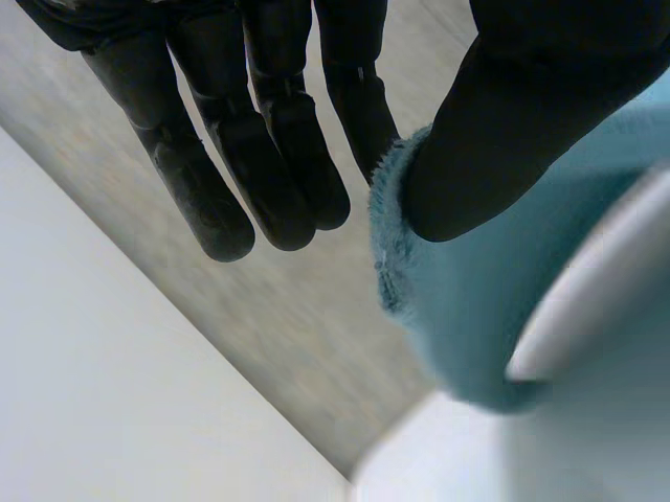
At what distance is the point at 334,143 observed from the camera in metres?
0.586

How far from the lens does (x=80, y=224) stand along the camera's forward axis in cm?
56.7

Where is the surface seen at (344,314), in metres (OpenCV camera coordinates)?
(0.013, 0.087, 0.597)

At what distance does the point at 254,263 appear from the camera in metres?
0.599

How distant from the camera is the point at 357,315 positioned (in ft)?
1.956

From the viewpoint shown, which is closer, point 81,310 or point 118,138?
point 81,310

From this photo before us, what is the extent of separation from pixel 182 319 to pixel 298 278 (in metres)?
0.174

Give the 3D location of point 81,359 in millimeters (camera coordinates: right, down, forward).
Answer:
(-241, 99, 385)

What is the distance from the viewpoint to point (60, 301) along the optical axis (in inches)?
16.59

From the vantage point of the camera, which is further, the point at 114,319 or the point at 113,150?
the point at 113,150

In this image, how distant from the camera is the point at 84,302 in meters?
0.449

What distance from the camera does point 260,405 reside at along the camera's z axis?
57.0cm

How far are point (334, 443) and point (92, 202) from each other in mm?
506

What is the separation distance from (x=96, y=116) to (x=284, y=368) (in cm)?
46.0

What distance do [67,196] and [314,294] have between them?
1.279 feet

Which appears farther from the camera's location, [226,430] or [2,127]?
[2,127]

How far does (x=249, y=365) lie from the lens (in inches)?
23.90

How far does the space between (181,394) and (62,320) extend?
0.145 meters

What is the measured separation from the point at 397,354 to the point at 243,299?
9.36 inches

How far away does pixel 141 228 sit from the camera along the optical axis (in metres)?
0.604

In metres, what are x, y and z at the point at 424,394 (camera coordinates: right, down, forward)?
(0.129, 0.205, 0.597)
